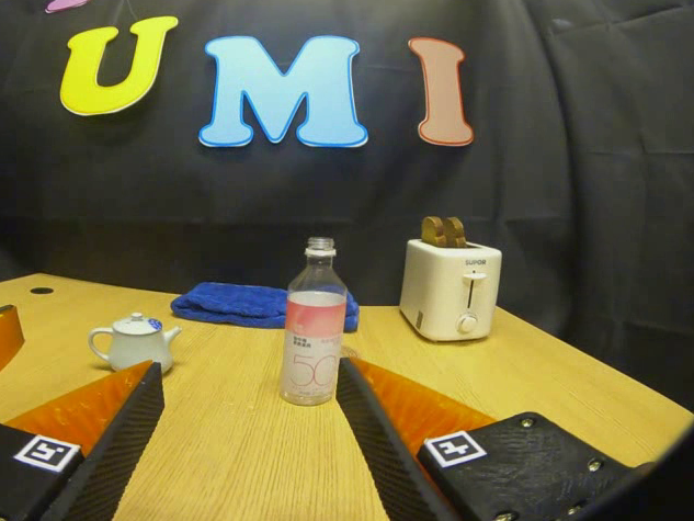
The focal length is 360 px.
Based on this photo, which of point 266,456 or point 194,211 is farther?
point 194,211

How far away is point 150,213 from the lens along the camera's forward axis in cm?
65.3

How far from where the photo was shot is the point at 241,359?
44.0 centimetres

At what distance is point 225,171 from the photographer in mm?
666

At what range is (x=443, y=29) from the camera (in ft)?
2.392

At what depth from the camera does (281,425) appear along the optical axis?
30.2 cm

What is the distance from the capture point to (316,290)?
32.1 cm

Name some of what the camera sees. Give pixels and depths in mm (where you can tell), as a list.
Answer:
- white toaster (450, 287): 525 mm
- teapot (134, 342): 317 mm
- clear water bottle (314, 328)

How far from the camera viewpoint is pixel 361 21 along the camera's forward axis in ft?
2.254

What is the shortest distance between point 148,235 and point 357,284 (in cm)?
47.7

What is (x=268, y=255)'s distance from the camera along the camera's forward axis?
2.362 ft

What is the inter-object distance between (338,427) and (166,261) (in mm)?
577

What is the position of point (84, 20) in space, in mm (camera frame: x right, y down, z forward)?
(-669, -753, 526)

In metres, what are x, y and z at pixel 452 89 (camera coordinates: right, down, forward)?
(0.294, -0.456, 0.750)

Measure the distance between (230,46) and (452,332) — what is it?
80.3 cm

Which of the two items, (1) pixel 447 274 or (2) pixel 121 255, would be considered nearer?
(1) pixel 447 274

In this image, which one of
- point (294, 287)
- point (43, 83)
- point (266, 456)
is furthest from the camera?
point (43, 83)

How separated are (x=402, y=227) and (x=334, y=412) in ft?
1.688
